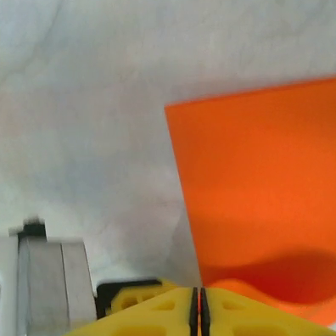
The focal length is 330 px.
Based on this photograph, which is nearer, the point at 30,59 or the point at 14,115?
the point at 30,59

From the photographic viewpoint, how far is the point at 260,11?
13.7cm

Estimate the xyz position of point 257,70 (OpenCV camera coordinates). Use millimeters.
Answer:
(39, -43, 144)

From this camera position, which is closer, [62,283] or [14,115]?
[62,283]

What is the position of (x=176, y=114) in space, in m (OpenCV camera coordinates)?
(0.005, -0.029, 0.184)

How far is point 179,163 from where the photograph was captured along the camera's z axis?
19.2cm

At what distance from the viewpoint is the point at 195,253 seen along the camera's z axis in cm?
20.2

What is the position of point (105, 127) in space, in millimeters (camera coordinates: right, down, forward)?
(-42, -28, 233)

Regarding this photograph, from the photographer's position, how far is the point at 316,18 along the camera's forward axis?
0.402 feet

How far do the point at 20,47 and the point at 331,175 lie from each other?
0.265 meters

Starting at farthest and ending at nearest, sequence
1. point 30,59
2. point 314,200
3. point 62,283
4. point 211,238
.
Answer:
point 30,59 > point 211,238 > point 314,200 > point 62,283

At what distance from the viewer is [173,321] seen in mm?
68

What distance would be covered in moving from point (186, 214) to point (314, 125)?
9.4 cm

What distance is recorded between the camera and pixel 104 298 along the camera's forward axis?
7.13 inches

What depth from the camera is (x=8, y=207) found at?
413 mm

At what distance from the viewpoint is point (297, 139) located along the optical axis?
0.139 metres

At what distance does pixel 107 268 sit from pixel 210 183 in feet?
0.488

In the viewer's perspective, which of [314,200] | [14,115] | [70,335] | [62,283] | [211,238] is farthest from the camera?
[14,115]

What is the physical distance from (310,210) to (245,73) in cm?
6.8

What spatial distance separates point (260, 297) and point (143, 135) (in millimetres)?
116

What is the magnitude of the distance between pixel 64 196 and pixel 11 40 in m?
0.141

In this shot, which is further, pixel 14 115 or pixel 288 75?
pixel 14 115

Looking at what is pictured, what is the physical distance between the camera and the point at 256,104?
0.487 ft
